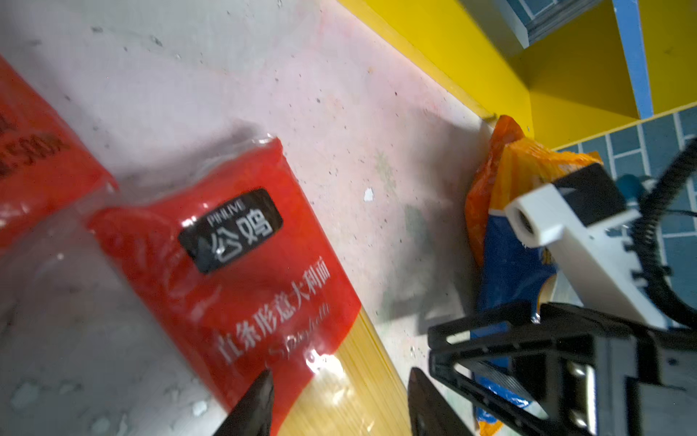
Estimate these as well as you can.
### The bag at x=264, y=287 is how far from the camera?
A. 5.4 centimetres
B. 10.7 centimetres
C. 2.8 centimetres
B

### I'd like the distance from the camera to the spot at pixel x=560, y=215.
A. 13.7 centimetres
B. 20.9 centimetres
A

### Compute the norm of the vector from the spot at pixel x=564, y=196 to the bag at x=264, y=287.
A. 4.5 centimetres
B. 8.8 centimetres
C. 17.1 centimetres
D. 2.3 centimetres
C

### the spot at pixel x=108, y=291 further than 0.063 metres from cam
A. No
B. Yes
B

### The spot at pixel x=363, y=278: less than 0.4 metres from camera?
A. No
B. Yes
B

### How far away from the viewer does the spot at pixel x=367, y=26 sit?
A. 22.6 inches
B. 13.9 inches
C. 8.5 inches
C

